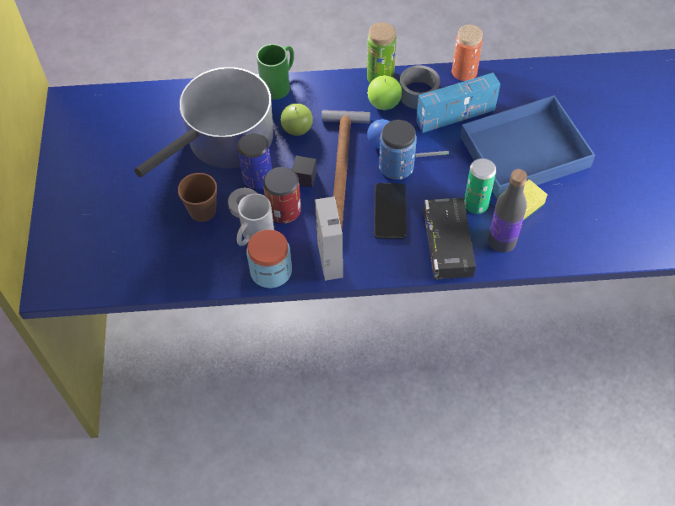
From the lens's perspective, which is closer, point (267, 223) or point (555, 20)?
point (267, 223)

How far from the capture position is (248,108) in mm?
2128

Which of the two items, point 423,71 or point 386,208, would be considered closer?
point 386,208

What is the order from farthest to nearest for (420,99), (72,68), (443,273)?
(72,68)
(420,99)
(443,273)

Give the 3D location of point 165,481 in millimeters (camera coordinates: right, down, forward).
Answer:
(-446, 595, 2368)

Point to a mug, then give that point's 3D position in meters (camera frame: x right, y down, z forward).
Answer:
(254, 210), at (-0.177, -0.091, 1.939)

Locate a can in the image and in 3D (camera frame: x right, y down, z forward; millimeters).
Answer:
(479, 185), at (293, -138, 1877)

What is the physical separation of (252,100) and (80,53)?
1315 mm

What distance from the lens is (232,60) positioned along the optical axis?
3149 mm

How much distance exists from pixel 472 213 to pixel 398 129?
0.243 meters

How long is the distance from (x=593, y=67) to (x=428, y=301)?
2.688 feet

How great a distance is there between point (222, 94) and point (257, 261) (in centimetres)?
50.8

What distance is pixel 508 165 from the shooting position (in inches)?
79.97

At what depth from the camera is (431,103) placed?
79.29 inches

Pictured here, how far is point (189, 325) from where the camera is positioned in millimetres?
2609

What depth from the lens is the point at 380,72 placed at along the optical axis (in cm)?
211.5

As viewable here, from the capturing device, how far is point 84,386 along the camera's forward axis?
7.649 feet

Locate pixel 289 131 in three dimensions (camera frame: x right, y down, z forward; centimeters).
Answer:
(-10.8, -27.3, 205.6)

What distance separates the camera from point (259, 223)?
1869 mm
